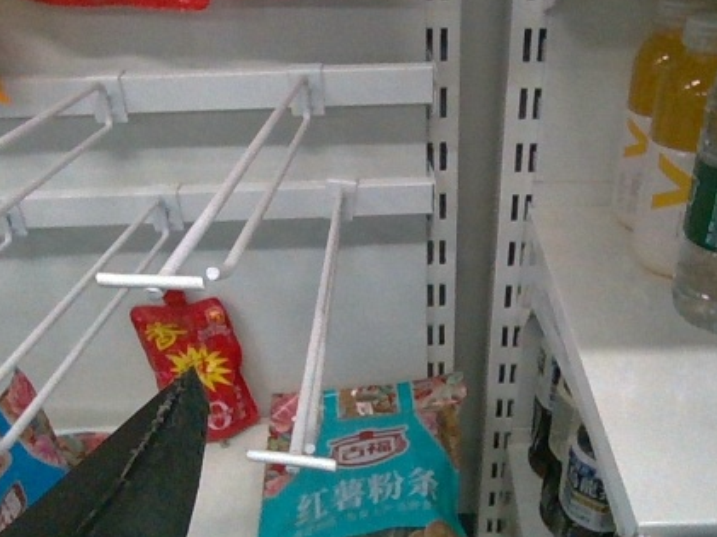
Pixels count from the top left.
Need to know the nearer one: pixel [57, 208] or pixel [654, 239].
Answer: Pixel [654, 239] is nearer the lens.
Is pixel [658, 154] farther from the camera than pixel [213, 333], or is it the other way around?
Answer: Pixel [213, 333] is further away.
Checking: how far is pixel [353, 155] from my camera right now?
Answer: That's 571 mm.
From this vantage point, how far off is pixel [699, 191]?
Answer: It's 397 mm away.
